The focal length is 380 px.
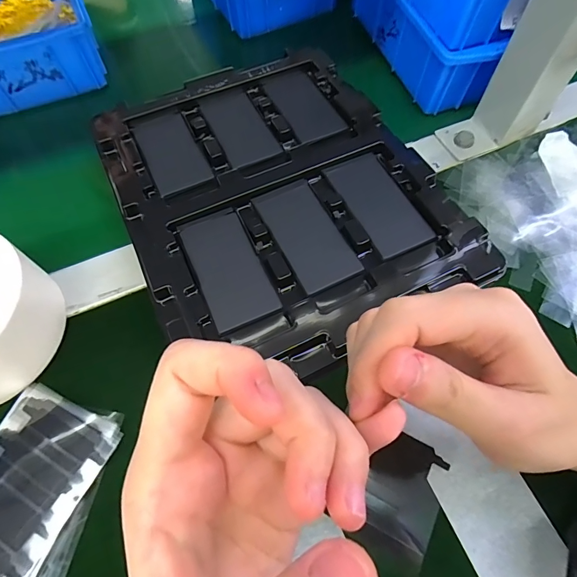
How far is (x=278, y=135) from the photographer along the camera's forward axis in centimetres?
31.6

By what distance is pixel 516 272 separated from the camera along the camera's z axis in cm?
28.7

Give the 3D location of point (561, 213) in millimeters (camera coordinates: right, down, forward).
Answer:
(219, -60, 306)

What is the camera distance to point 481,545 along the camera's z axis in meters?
0.21

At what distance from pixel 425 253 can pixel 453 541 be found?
176mm

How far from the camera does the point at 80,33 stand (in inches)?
13.81

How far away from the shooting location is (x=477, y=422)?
12.9cm

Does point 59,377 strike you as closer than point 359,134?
Yes

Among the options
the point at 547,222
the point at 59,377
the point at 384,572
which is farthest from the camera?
the point at 547,222

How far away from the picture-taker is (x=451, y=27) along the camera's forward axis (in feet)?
0.98

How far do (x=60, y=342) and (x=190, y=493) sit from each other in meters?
0.21

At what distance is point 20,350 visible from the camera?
0.25m

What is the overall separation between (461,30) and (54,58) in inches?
14.22

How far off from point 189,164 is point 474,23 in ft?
0.80

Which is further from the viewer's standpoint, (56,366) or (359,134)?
(359,134)

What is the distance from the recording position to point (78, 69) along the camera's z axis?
0.37m

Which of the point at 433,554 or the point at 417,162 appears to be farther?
the point at 417,162

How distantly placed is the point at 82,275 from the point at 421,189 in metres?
0.27

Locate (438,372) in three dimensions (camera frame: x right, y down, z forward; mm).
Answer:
(48, 27, 123)

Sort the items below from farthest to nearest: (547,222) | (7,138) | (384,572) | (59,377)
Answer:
(7,138)
(547,222)
(59,377)
(384,572)

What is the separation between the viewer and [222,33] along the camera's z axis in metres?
0.48

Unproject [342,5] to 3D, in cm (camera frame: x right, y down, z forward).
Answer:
(6.3, -32.8, 44.1)

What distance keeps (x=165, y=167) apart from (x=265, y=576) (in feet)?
0.91
